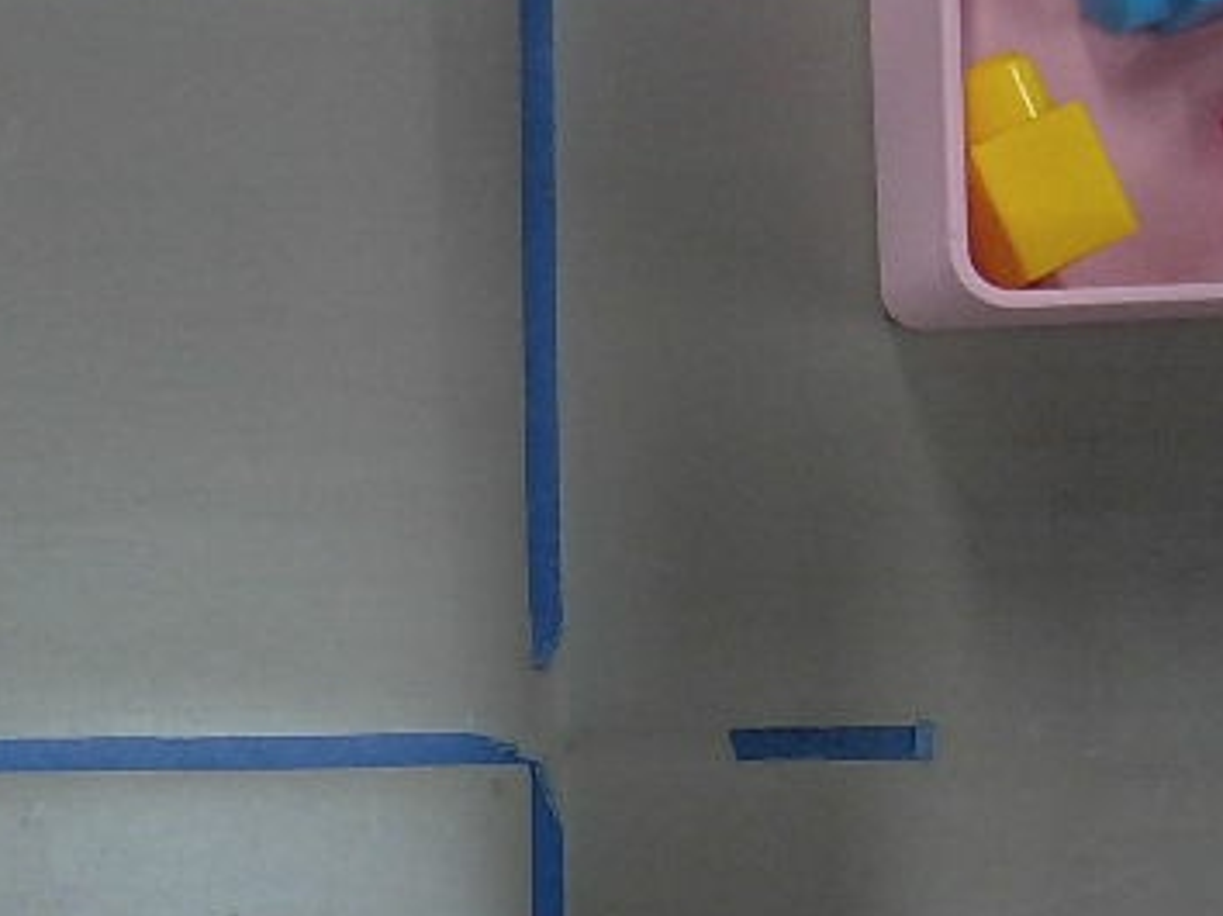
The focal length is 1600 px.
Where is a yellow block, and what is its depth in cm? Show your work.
Pixel: (1045, 171)
Endpoints: (977, 66), (1067, 264)
Size in pixels = √((1067 - 977)² + (264 - 66)²) = 217 px
Actual size ≈ 5.8 cm
Distance = focal length · actual size / size in pixels = 1600 · 5.8 / 217 = 42.8 cm
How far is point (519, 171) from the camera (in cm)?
48.0
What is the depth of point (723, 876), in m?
0.489
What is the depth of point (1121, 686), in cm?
48.5
